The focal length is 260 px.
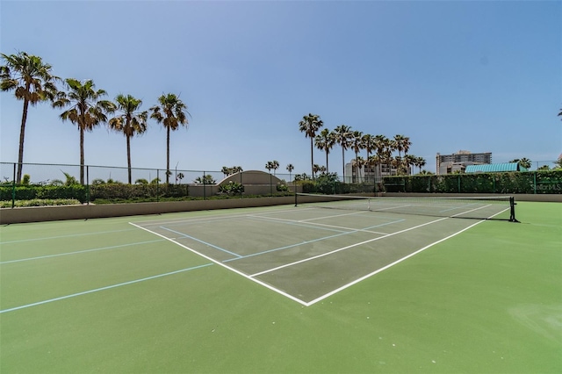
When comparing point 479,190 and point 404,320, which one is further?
point 479,190

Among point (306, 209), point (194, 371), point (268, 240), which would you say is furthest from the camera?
point (306, 209)

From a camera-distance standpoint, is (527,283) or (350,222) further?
(350,222)

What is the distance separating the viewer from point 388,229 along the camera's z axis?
32.7 ft

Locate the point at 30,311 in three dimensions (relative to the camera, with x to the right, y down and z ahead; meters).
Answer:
(-3.62, 1.80, 3.75)

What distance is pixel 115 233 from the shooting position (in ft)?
32.1

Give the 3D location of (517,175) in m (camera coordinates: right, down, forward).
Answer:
(23.70, -1.19, 25.95)

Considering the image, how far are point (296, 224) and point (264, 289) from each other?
748 cm

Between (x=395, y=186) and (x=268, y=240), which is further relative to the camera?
(x=395, y=186)

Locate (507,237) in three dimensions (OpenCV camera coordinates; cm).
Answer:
(724, 162, 830)

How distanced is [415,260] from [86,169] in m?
18.0

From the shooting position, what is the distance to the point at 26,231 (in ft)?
34.5

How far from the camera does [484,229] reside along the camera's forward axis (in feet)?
32.1

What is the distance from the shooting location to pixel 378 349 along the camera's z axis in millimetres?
2697

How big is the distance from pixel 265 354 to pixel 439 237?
7.83 meters

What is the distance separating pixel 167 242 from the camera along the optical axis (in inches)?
320

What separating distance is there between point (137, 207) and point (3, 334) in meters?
14.8

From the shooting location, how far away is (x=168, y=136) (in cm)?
2606

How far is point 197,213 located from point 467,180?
29447mm

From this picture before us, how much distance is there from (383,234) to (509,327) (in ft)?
19.2

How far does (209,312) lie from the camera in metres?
3.60

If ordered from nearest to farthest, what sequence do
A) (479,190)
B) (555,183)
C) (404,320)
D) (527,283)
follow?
(404,320) → (527,283) → (555,183) → (479,190)

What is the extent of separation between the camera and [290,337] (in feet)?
9.69
